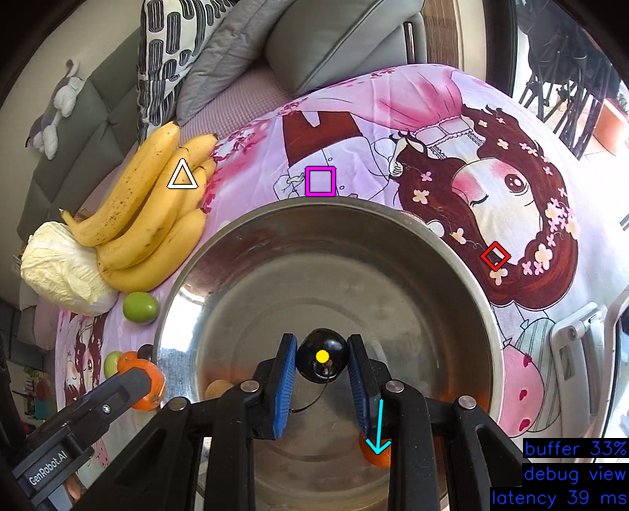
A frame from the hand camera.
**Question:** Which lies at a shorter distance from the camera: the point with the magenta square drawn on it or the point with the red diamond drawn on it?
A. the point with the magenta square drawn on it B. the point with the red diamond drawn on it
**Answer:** B. the point with the red diamond drawn on it

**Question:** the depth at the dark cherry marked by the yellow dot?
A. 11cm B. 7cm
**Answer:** A. 11cm

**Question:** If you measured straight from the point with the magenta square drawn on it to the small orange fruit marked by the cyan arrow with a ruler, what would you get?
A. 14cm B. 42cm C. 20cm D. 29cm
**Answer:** C. 20cm

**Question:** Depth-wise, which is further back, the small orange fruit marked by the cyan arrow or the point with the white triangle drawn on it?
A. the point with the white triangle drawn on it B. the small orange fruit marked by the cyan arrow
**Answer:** A. the point with the white triangle drawn on it

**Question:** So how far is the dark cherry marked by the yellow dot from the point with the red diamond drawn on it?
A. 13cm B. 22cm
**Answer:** A. 13cm

